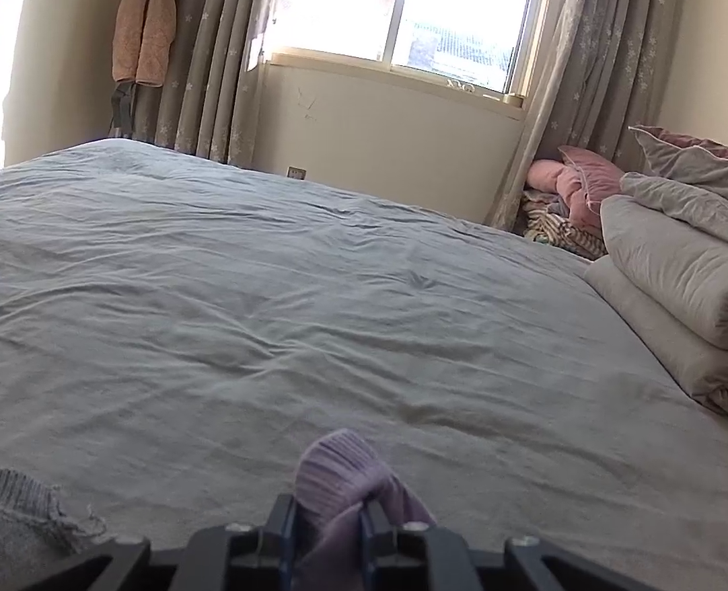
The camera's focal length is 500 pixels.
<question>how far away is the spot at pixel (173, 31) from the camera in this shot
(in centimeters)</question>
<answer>About 205.4 cm.</answer>
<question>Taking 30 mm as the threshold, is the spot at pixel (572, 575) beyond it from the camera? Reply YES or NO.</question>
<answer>YES.</answer>
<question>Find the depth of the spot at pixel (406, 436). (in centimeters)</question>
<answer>About 39.6 cm.</answer>
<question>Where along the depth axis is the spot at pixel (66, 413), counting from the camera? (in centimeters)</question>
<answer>About 31.0 cm.</answer>
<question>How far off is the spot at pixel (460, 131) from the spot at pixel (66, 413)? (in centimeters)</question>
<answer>About 230.7 cm.</answer>
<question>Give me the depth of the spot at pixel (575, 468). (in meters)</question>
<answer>About 0.407 m.</answer>
